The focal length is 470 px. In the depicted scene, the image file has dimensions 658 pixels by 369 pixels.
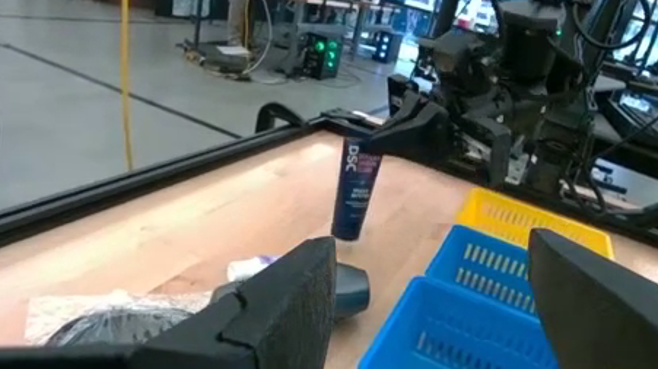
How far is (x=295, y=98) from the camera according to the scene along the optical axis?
14.156 ft

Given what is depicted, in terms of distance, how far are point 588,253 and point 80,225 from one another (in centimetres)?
42.6

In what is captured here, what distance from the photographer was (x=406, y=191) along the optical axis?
0.624 m

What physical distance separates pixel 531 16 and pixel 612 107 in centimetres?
73.5

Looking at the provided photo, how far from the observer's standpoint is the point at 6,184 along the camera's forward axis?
207.7 centimetres

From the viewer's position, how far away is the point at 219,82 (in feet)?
14.178

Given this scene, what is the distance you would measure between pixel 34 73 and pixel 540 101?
12.411 feet

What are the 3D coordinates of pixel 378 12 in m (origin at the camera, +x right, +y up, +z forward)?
(0.519, 1.789, 4.806)

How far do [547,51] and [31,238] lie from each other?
0.467 metres

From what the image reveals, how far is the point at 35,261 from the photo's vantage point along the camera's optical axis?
14.66 inches

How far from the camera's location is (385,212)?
556 millimetres

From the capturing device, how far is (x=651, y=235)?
0.607 m

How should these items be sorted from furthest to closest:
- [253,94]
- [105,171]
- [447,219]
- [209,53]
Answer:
[209,53] → [253,94] → [105,171] → [447,219]

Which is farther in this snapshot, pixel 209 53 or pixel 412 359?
pixel 209 53

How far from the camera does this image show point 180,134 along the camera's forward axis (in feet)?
9.854

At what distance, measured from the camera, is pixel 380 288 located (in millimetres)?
415

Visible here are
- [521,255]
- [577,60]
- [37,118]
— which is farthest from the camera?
[37,118]

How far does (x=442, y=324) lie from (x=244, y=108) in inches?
139.96

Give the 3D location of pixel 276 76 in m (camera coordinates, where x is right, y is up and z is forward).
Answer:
(-0.528, 1.115, 4.924)

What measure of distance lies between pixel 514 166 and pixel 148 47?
491.3 centimetres

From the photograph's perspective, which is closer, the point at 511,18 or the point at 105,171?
the point at 511,18

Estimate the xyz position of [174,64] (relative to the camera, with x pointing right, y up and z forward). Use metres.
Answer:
(-1.418, 1.114, 4.525)

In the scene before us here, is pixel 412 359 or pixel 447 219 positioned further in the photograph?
pixel 447 219
